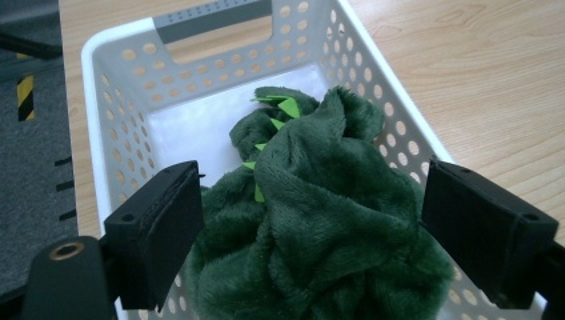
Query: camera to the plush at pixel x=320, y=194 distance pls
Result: About 0.129 m.
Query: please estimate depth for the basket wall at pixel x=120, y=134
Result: Estimated at 0.178 m.
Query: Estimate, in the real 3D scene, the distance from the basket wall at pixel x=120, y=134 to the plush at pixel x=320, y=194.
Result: It's about 0.131 m.
